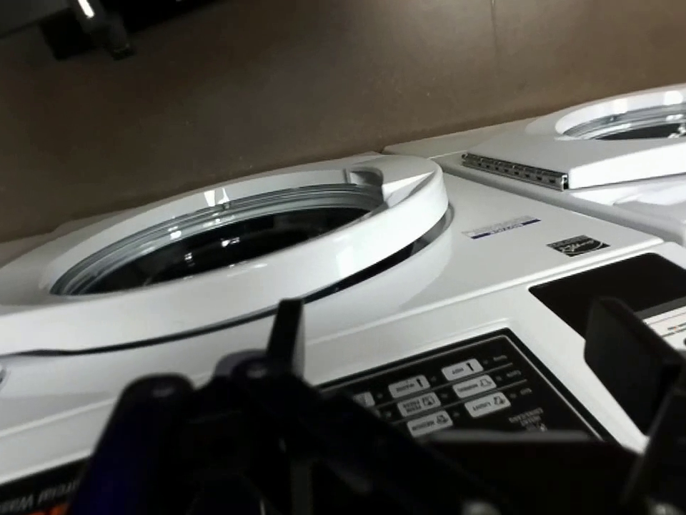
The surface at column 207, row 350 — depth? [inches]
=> 15.3 in
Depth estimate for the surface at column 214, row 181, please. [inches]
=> 42.3 in
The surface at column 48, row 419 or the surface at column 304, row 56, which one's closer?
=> The surface at column 48, row 419
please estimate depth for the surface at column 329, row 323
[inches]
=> 15.4 in
